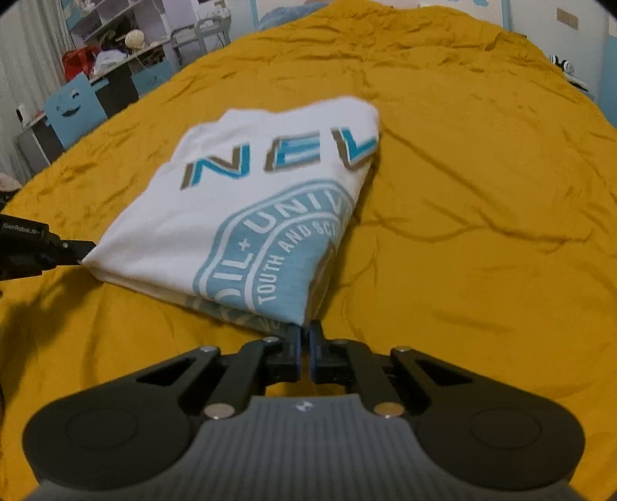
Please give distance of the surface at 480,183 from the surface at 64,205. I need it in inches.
24.6 inches.
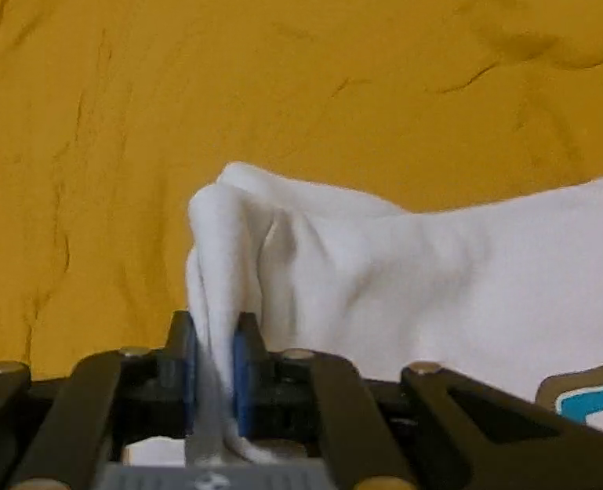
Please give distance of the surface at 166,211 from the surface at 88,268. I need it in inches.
2.7 inches.
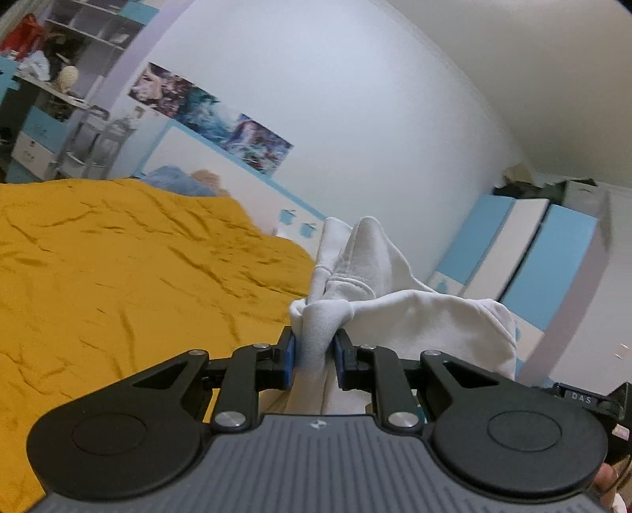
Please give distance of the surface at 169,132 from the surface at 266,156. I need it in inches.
27.5 inches.
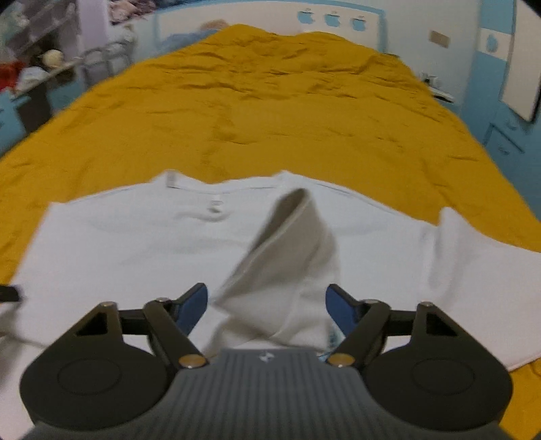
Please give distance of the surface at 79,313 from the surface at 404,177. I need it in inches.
16.9 inches.
